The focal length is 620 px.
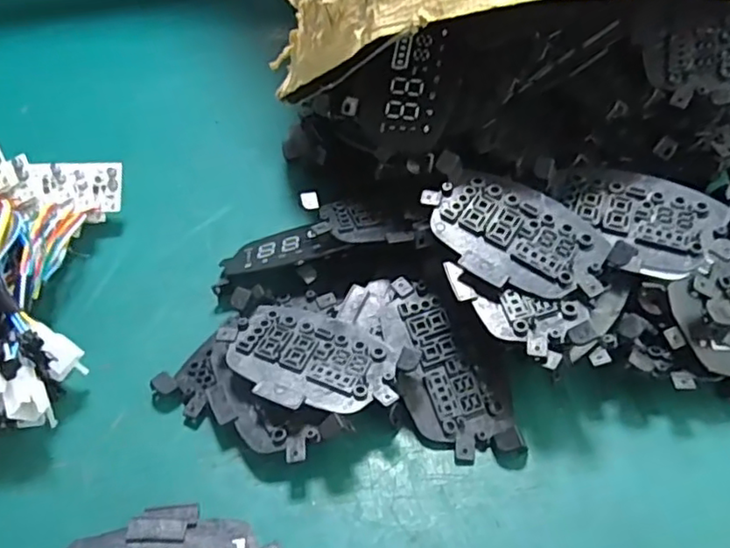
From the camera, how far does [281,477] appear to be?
33.2cm

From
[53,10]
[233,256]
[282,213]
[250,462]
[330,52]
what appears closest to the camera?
[250,462]

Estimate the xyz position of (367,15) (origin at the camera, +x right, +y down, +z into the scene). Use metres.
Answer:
(0.001, -0.155, 0.369)

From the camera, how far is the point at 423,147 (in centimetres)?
39.7

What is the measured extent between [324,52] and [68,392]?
0.880 feet

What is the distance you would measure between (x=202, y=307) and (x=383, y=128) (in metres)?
0.17

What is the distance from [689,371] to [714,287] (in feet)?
0.17

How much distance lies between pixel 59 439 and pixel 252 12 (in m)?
0.55

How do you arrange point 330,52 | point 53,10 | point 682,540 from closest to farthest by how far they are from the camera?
point 682,540
point 330,52
point 53,10

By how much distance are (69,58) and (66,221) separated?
355 millimetres

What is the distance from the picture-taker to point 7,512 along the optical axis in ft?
1.05

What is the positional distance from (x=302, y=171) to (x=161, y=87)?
22.6 centimetres

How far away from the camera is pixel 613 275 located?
1.179 ft

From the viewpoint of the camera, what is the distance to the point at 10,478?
0.34 meters

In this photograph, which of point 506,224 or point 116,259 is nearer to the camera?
point 506,224

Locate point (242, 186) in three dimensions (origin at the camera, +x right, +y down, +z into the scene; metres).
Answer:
(-0.103, -0.074, 0.515)

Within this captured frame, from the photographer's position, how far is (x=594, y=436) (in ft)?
1.10

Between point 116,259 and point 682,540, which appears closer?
point 682,540

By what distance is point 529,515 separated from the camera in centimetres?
30.8

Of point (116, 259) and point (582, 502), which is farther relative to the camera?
point (116, 259)

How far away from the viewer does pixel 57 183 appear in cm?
45.8

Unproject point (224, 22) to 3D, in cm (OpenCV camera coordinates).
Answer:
(-16.6, -29.7, 72.5)

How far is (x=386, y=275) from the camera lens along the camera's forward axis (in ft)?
1.31
